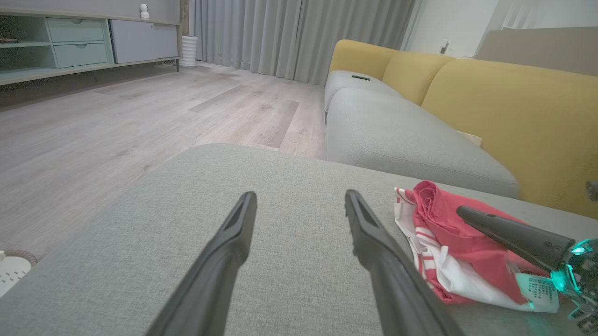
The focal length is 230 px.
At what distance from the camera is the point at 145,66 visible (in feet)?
8.324

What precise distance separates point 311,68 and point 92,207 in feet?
11.212

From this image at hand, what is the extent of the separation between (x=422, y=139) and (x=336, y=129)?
14.70 inches

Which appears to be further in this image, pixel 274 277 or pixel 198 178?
pixel 198 178

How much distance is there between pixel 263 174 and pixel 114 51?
85.04 inches

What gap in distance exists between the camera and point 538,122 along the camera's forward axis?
0.710 m

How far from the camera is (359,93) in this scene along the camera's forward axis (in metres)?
1.313

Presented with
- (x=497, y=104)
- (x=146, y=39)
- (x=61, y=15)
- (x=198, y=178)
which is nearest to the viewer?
(x=198, y=178)

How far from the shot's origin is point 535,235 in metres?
0.184

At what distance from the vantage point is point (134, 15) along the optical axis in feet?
7.288

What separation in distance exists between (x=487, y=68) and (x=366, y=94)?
568 millimetres

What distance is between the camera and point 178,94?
6.200ft

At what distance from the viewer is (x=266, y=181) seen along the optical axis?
358 millimetres

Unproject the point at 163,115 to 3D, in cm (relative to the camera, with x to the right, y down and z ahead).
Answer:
(-87.6, -40.6, 145.5)

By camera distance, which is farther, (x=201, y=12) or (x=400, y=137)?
(x=201, y=12)

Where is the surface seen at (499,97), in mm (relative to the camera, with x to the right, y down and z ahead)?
(819, -331, 901)

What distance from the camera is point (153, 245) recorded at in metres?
0.233

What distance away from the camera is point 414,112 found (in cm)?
111.8

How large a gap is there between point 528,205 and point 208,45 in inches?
161.79

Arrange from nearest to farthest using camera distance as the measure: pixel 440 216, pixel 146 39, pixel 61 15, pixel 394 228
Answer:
pixel 440 216 → pixel 394 228 → pixel 61 15 → pixel 146 39

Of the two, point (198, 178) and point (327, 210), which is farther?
point (198, 178)

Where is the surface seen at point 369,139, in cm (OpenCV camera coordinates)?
(22.4, -12.4, 72.2)

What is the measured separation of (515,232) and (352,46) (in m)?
2.886
